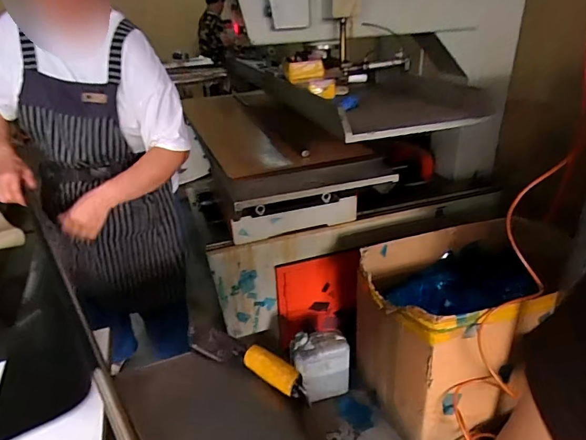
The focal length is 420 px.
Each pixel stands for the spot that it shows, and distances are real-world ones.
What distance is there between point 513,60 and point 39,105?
7.346ft

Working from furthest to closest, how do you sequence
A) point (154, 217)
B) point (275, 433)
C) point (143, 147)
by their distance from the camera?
point (154, 217)
point (143, 147)
point (275, 433)

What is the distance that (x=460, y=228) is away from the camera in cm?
155.4

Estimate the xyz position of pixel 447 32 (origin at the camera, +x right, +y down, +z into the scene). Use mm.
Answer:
(760, -920, 2067)

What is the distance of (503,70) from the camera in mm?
2252

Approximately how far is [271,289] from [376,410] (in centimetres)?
57.0

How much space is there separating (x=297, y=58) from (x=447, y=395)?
4.822ft

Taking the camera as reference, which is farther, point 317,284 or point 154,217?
point 317,284

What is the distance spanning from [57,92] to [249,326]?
1057 millimetres

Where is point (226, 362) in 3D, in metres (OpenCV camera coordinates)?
(-0.108, 0.231, 0.683)

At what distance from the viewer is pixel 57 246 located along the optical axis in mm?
1277

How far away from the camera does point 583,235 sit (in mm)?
912

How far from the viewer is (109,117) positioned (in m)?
0.984

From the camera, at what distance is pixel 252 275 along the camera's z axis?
157.1 centimetres

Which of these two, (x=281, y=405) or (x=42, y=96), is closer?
(x=281, y=405)

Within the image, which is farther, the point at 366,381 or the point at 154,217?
the point at 366,381

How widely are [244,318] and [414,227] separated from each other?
2.723ft

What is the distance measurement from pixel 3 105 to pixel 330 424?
139.1cm

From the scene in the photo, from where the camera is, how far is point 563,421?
211 millimetres

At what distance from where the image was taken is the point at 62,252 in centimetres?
129.1

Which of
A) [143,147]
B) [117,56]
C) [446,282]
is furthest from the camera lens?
[446,282]

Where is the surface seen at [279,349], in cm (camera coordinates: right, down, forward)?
(-5.5, 53.0, 171.6)

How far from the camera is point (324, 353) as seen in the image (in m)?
1.459
